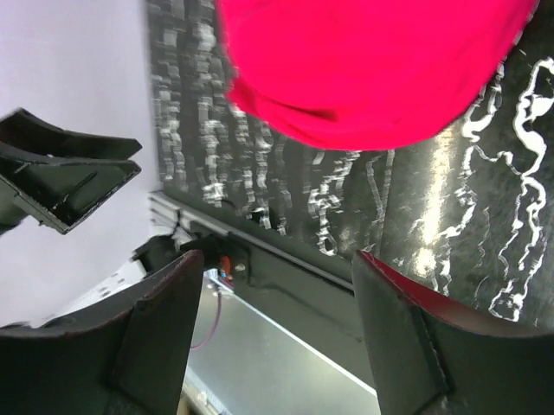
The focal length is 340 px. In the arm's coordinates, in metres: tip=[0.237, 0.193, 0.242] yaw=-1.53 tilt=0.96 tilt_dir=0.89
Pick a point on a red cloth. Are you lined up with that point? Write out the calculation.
Red cloth: at (349, 73)
Going straight down, the gripper lands at: (473, 177)
Offset right in the image ≈ -0.121 m
Offset up in the image ≈ 0.094 m
Image right, in the arm's axes = (cos(yaw), sin(yaw)) = (cos(-1.53), sin(-1.53)) = (0.041, -0.999)
Image up, in the arm's axes = (-sin(yaw), cos(yaw)) = (0.999, 0.041)
Move = offset right · image right + offset up · image up = -0.121 · (0.041, -0.999) + 0.094 · (0.999, 0.041) = (0.089, 0.125) m
Target = tip + move = (0.237, 0.193) + (0.089, 0.125) = (0.326, 0.318) m
Length of the move = √(0.089² + 0.125²) = 0.153 m
Lined up (within 0.02 m)? 0.153 ≥ 0.02, so no
